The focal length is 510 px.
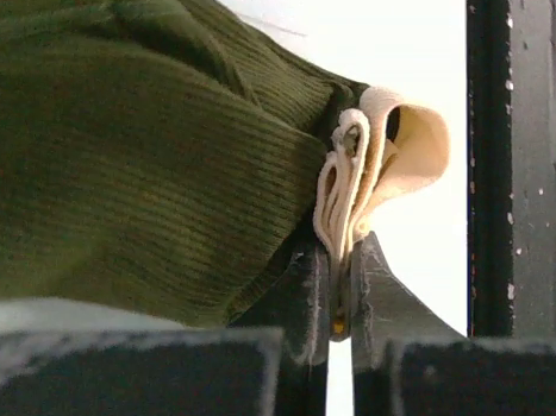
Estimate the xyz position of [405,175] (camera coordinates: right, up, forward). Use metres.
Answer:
(0.035, 0.009, 0.139)

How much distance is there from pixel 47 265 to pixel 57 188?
0.057 ft

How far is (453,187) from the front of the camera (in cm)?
21.9

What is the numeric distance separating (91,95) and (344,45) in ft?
0.321

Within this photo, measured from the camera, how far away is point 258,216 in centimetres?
12.3

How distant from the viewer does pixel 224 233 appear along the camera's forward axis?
0.405 feet

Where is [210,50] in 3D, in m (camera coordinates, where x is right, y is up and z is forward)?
(-0.016, 0.037, 0.122)

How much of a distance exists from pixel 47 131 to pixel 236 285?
0.176ft

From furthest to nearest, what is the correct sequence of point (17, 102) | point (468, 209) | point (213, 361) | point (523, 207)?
1. point (523, 207)
2. point (468, 209)
3. point (17, 102)
4. point (213, 361)

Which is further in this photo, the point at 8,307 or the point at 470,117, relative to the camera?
the point at 470,117

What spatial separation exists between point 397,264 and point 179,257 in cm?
10.2

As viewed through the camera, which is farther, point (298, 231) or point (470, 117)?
point (470, 117)

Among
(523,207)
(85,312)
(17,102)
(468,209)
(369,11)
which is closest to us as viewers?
(17,102)

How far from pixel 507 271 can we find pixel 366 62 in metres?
0.132

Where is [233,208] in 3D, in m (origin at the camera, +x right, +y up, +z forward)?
(-0.010, 0.000, 0.122)

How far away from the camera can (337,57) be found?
17.8 centimetres

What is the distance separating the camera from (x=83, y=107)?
0.113 m

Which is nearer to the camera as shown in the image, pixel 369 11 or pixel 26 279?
pixel 26 279

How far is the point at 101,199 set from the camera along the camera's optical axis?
0.380ft

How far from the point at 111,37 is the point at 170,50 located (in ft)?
0.041

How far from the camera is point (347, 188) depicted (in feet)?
0.404

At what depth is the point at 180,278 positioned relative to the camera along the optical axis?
12.6 centimetres

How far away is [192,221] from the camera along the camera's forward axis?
12.1 centimetres
